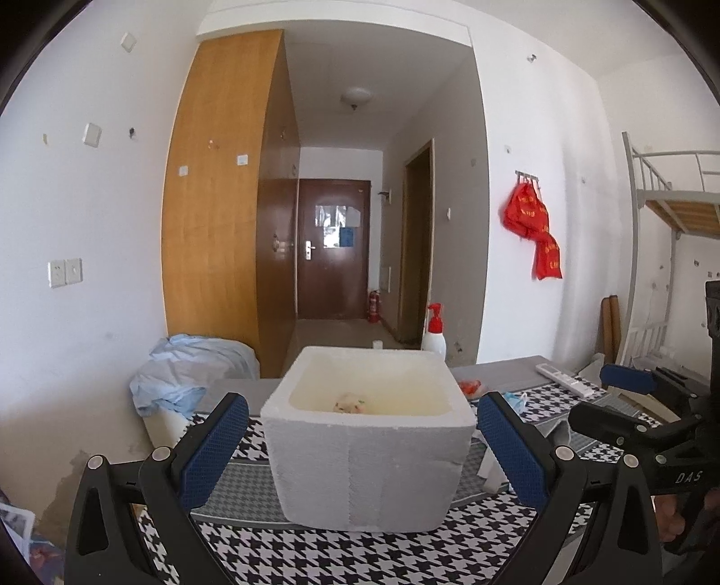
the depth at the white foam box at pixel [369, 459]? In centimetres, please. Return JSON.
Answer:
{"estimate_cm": 20.6}
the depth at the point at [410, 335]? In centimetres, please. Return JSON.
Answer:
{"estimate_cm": 307.8}
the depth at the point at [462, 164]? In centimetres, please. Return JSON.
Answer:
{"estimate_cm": 159.7}
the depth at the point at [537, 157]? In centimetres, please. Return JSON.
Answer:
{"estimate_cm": 134.0}
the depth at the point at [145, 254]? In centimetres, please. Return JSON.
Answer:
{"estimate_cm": 106.9}
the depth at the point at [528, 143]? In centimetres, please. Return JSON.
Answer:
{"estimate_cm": 130.9}
